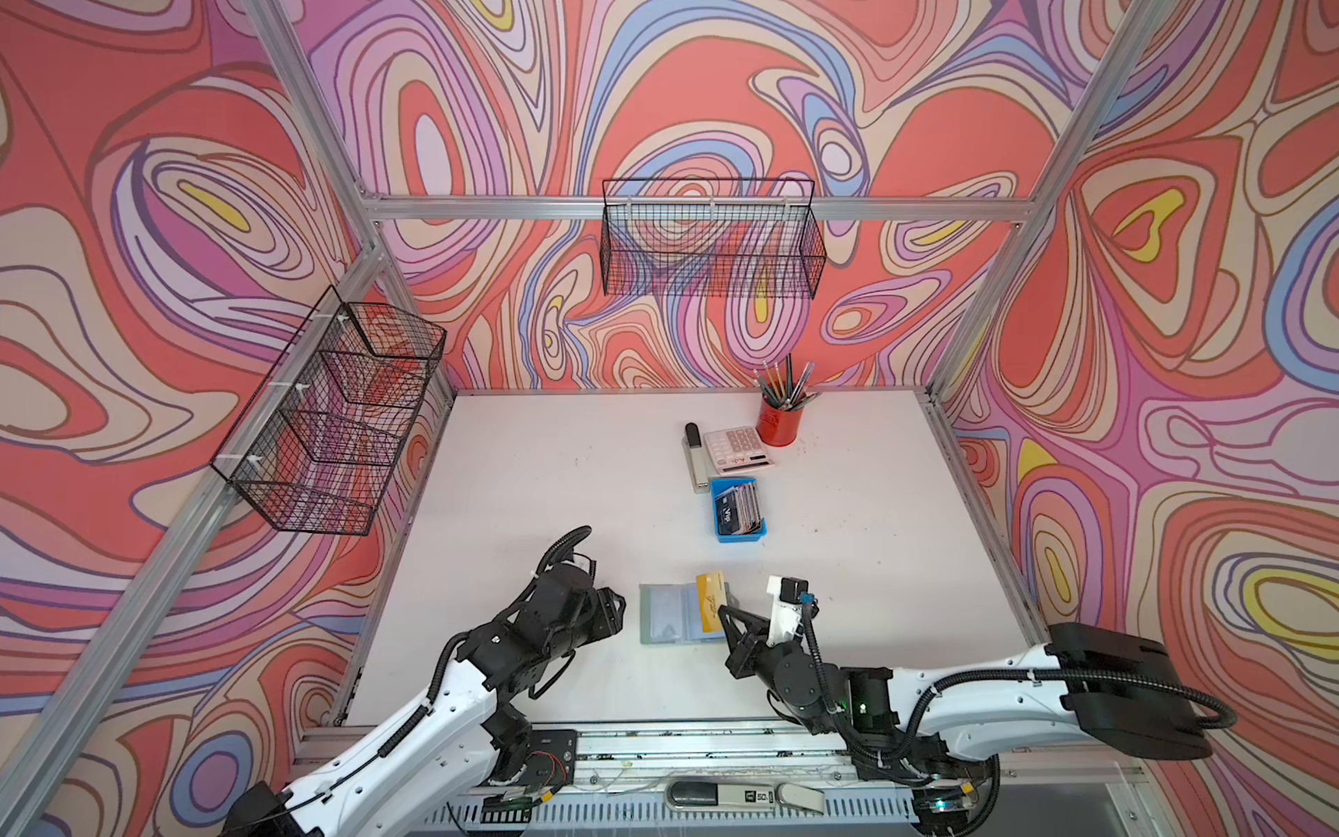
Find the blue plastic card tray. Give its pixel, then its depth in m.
(719, 485), 1.030 m
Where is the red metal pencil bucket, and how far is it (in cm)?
(779, 427), 110.7 cm
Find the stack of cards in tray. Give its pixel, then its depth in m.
(739, 514), 0.973 m
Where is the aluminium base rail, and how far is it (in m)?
(630, 768), 0.741 m
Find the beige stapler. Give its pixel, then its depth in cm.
(693, 437), 108.3 cm
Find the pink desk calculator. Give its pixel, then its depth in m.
(737, 450), 1.104 m
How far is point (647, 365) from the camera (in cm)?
123.1
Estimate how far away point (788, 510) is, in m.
1.037
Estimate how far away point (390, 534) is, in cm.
102.5
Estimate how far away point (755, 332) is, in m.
1.167
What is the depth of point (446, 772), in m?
0.569
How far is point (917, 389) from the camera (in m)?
1.285
